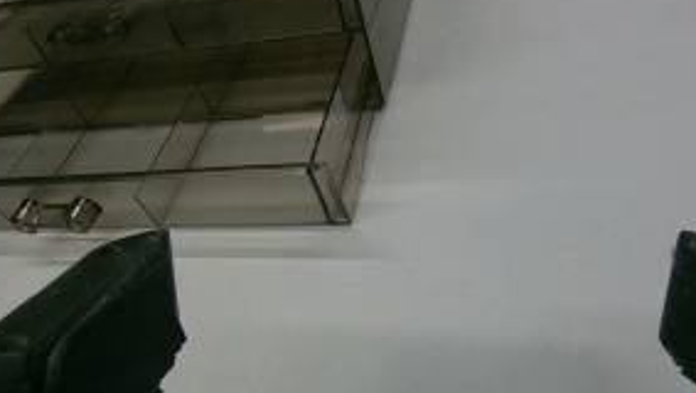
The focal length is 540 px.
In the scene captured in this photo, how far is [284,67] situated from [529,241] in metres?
0.130

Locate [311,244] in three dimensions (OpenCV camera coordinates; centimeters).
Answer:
(-1.3, 1.7, 18.7)

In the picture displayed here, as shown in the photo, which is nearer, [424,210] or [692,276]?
[692,276]

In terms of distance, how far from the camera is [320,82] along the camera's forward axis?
23.6cm

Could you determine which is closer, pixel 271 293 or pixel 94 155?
pixel 271 293

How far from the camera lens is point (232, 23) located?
0.215 metres

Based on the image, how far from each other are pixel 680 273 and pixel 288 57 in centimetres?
18.3

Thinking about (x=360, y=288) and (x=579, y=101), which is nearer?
(x=360, y=288)

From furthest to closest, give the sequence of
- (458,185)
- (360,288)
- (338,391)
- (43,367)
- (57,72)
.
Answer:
(57,72) → (458,185) → (360,288) → (338,391) → (43,367)

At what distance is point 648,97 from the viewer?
19.9 centimetres

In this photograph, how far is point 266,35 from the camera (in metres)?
0.217

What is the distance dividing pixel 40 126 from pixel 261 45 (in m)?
0.138

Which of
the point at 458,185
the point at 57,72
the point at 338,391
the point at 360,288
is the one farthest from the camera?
the point at 57,72

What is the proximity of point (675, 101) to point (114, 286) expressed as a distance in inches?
7.95

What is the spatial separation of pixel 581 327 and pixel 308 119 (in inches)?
5.66

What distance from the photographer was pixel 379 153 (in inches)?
8.40

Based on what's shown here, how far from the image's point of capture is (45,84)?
0.260 meters

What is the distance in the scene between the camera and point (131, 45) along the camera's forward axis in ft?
0.763

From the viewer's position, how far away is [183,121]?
0.260 metres

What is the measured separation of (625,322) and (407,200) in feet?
0.268

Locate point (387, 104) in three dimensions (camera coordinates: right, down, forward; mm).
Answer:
(18, -40, 235)

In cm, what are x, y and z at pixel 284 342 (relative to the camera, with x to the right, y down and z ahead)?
(-1.9, 4.5, 16.2)

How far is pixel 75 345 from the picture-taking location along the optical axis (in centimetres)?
6.2
